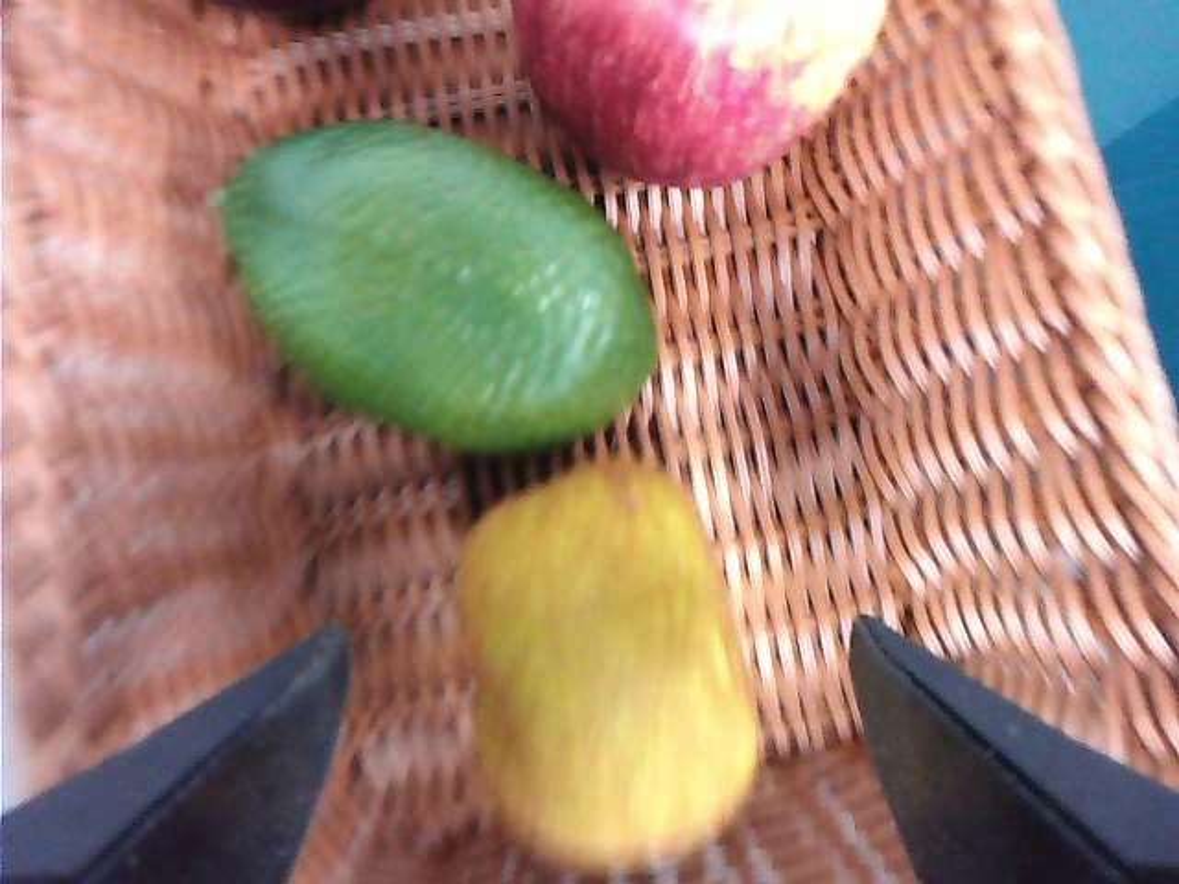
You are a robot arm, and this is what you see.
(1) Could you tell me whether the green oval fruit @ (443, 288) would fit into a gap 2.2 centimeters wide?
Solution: no
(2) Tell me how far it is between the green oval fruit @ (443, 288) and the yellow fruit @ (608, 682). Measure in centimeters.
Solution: About 7.2 centimeters.
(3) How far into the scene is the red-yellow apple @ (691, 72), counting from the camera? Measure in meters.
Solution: Close to 0.145 meters.
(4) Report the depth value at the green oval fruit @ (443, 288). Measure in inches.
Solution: 5.6 inches, roughly.
